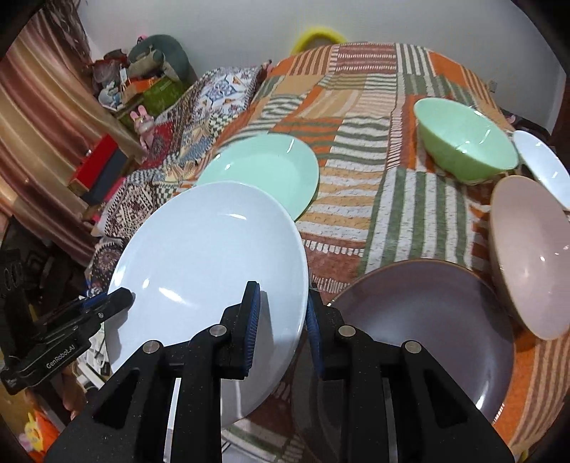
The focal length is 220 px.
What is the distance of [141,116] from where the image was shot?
0.69m

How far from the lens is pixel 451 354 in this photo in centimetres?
11.2

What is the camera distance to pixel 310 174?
25.6cm

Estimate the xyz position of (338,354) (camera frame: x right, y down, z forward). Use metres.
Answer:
(0.021, 0.041, 0.068)

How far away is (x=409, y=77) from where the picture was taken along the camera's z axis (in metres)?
0.35

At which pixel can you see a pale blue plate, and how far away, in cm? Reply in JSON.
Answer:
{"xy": [207, 256], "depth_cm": 16.2}

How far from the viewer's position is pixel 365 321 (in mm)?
152

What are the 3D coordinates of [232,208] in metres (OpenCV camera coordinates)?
(-0.035, -0.022, 0.164)

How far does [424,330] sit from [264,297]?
0.13 m

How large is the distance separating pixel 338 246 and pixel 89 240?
106.1 cm

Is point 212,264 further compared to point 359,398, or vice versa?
point 212,264

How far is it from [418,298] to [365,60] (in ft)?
2.05

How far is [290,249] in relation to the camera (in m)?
0.12

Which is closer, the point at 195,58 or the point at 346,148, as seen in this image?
the point at 346,148

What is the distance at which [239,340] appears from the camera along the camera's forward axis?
7.3 centimetres

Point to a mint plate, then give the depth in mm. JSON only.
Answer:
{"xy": [264, 171], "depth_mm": 295}

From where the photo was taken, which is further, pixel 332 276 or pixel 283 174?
pixel 283 174

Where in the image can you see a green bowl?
(467,146)

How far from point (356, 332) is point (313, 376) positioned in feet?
0.32

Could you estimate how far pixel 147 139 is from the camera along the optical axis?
0.75 m
